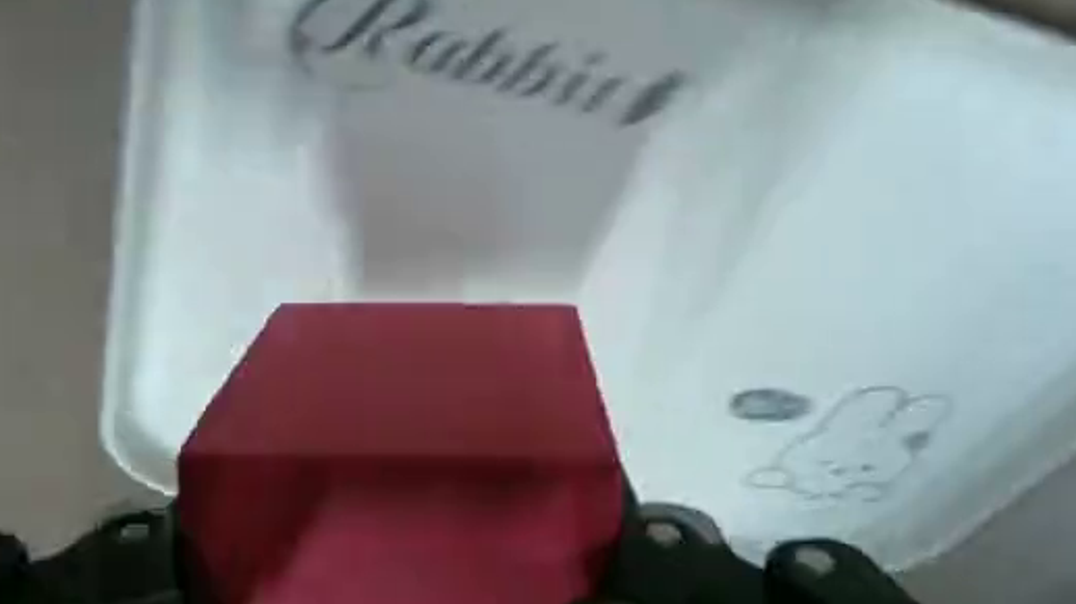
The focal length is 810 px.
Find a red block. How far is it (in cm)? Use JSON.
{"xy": [401, 470], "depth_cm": 10.4}
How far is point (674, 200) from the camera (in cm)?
20.7
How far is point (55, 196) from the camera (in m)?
0.198
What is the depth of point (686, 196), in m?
0.206
